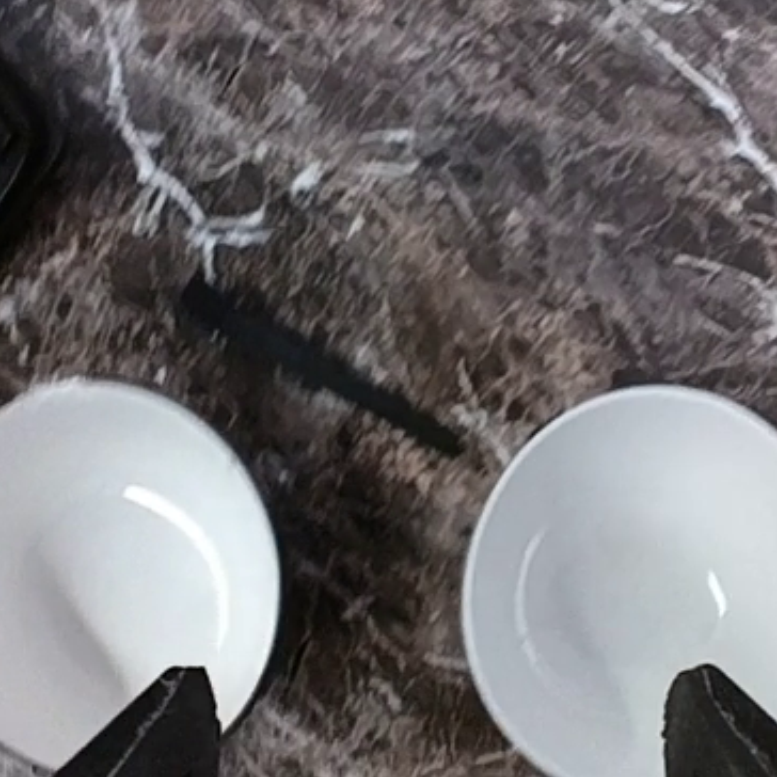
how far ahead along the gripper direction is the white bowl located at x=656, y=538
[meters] Around 0.118 m to go.
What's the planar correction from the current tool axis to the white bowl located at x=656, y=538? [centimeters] Move 7.2 cm to the right and 7.3 cm down.
